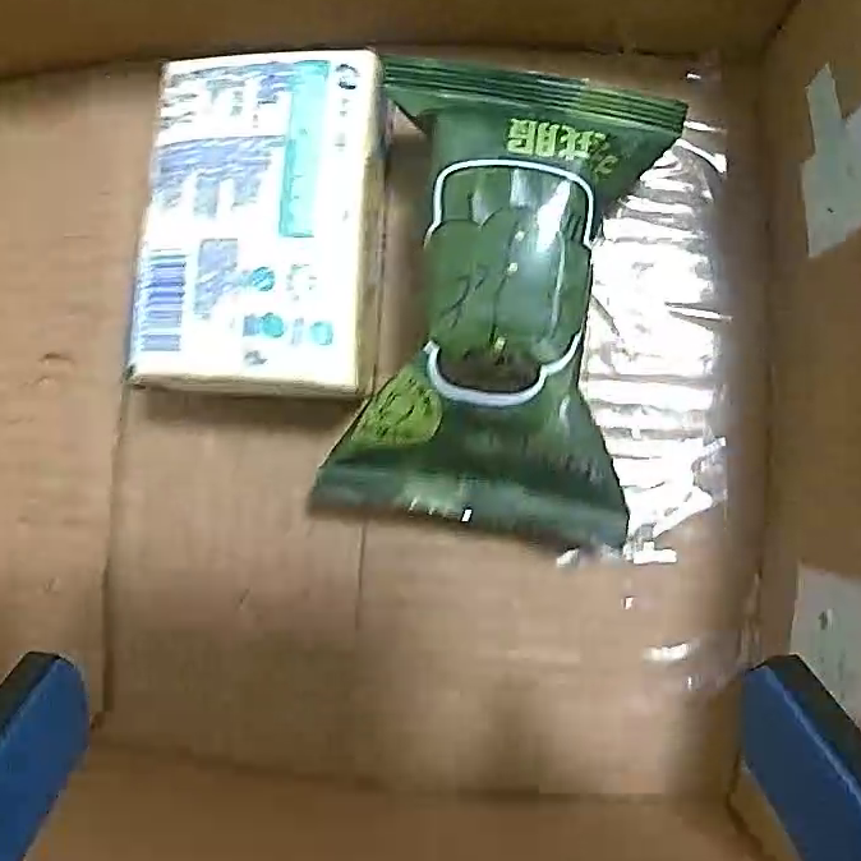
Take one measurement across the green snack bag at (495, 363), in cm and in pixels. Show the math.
True span ≈ 12.2 cm
Edges: (467, 527), (545, 77)
Span in pixels = √((545 − 467)² + (527 − 77)²) = 457 px
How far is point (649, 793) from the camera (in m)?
0.22
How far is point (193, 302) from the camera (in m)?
0.20
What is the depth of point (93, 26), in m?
0.23
